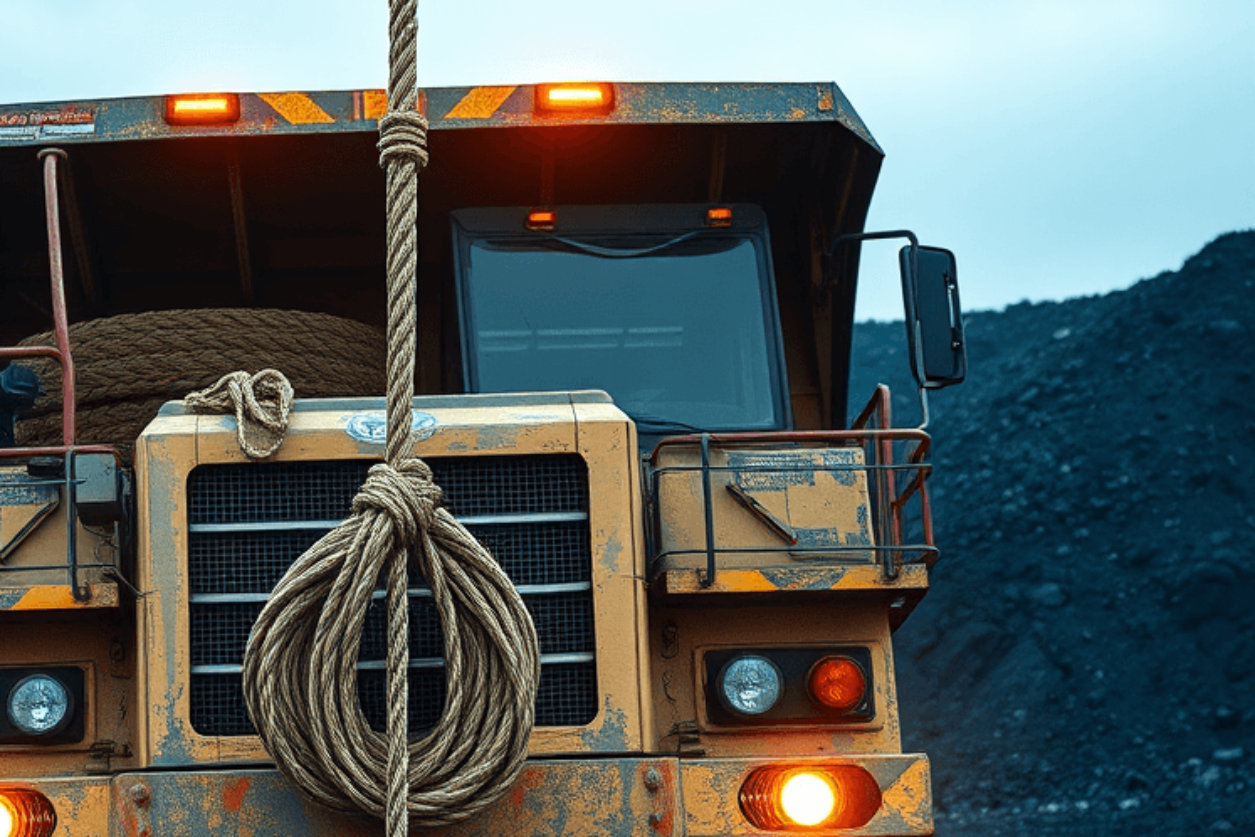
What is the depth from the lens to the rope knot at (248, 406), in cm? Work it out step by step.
Edges: (183, 400), (293, 400)
Physical size across the line of sight ≈ 27.5 cm
Size in pixels = 293 - 183 = 110 px
Focal length ≈ 1850 px
Distance = focal length * physical size / size in pixels = 1850 * 27.5 / 110 = 462.5 cm
